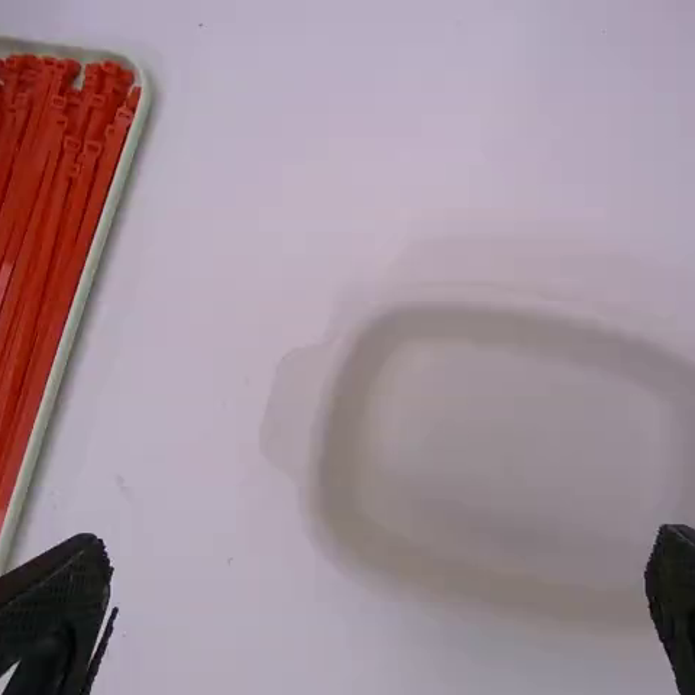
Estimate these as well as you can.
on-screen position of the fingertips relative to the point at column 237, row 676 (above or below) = Above
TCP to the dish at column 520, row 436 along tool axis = 17 centimetres
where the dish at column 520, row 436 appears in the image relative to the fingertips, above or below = Above
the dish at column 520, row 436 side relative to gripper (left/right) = Right
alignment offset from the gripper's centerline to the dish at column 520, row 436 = 7 centimetres to the right, 9 centimetres down
